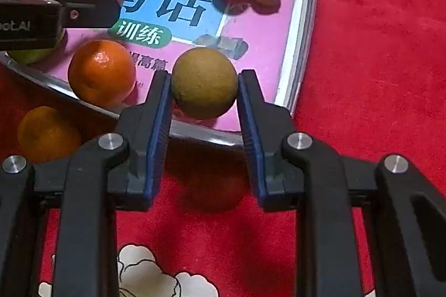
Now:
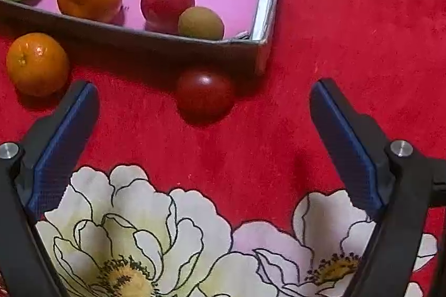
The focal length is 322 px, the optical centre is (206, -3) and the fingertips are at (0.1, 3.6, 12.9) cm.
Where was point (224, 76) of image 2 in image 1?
[237, 173]
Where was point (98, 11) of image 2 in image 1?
[109, 95]
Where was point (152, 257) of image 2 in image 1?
out of view
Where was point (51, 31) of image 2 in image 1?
[62, 110]
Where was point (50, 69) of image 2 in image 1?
[62, 149]
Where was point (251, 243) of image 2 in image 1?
out of view
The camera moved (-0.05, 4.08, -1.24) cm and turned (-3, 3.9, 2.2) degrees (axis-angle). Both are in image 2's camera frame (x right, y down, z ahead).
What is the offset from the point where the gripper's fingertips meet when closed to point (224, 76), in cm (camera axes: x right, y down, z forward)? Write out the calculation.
Same point in image 1: (237, 173)
Lens distortion: too large to triangulate
Depth by eye ≈ 16.7 cm
Right of the camera = (x − centre x) × depth ÷ focal length = (224 − 206) × 16.7 ÷ 322 = 0.9 cm
Down from the camera = (y − centre y) × depth ÷ focal length = (76 − (-3)) × 16.7 ÷ 322 = 4.1 cm
From the fingertips = (right, down, depth) − fingertips = (0.9, 4.1, 16.7) − (0.1, 3.6, 12.9) = (0.8, 0.5, 3.8) cm
Would closing now pinch that exact spot? no
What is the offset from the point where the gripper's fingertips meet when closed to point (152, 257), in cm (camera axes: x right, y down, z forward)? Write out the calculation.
Same point in image 1: out of view, so can't triangulate
Depth by eye ≈ 11.6 cm
Right of the camera ≈ -2.6 cm
Down from the camera ≈ 12.6 cm
From the fingertips = (right, down, depth) − fingertips = (-2.6, 12.6, 11.6) − (0.1, 3.6, 12.9) = (-2.7, 9.0, -1.3) cm
Would closing now pinch that exact spot? no
